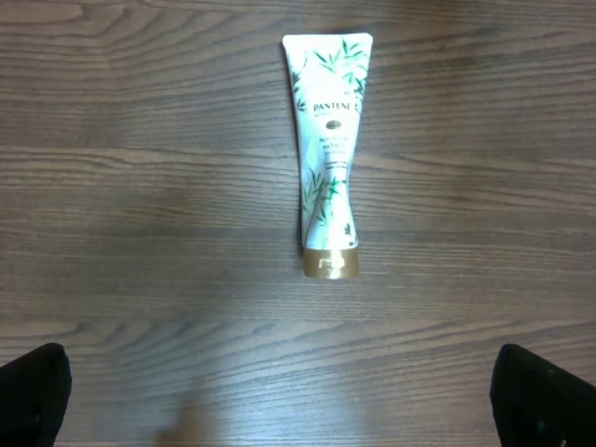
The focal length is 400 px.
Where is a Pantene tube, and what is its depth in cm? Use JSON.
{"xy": [328, 57], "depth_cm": 34.4}
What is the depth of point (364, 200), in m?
0.38
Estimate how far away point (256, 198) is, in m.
0.38
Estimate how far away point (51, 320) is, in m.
0.38
